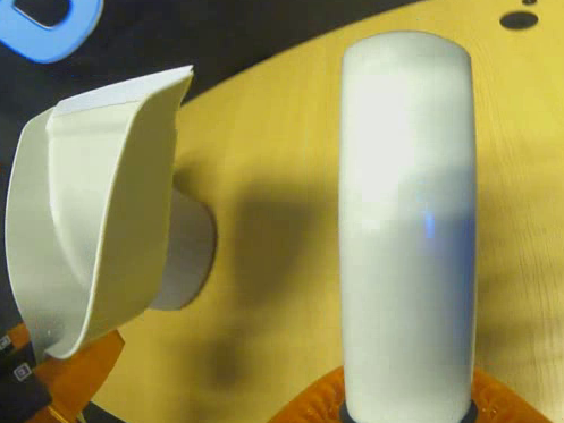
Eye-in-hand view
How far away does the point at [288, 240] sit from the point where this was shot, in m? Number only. 0.417
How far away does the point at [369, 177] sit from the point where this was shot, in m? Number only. 0.092
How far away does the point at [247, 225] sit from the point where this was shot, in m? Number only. 0.472
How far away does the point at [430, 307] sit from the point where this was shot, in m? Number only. 0.085
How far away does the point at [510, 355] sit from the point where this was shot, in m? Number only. 0.223
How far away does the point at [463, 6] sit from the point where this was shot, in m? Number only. 0.433
